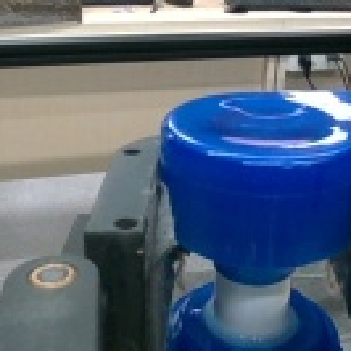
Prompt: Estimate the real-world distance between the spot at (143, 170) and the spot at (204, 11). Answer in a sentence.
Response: Measured point to point, the spot at (143, 170) and the spot at (204, 11) are 5 feet apart.

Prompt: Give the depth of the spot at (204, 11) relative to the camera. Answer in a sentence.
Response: Looking through the camera, the spot at (204, 11) is about 5 feet away.

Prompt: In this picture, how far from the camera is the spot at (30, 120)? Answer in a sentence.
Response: The spot at (30, 120) is at a depth of 5 feet.

